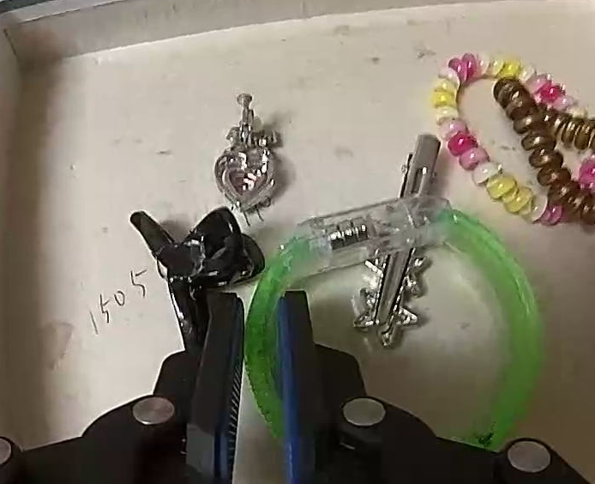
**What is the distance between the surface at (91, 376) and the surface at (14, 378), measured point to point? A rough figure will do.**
My estimate is 0.02 m.

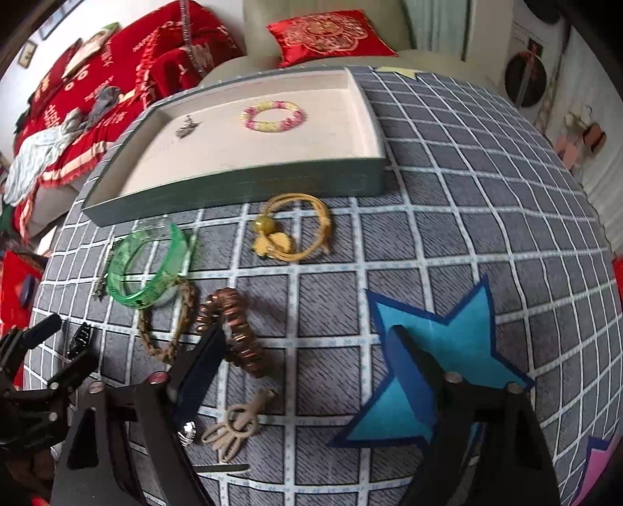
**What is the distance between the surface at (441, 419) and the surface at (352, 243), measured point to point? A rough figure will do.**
My estimate is 0.11 m.

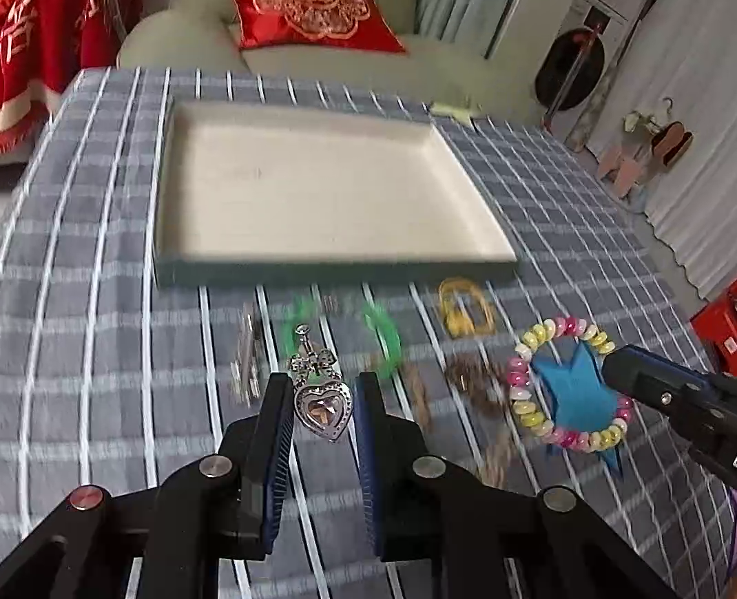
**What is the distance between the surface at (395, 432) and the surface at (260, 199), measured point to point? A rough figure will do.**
My estimate is 0.28 m.

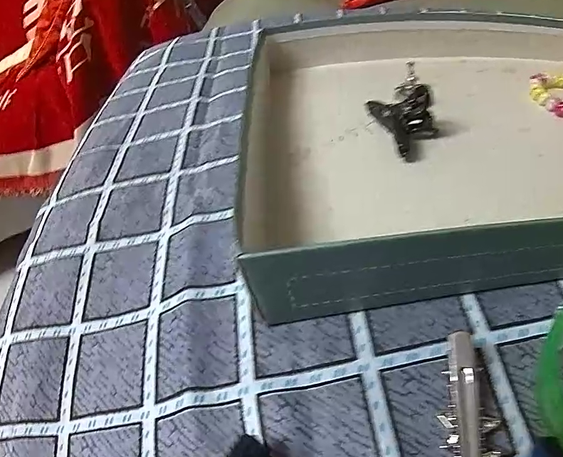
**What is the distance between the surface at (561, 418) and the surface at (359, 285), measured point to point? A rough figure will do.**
My estimate is 0.07 m.

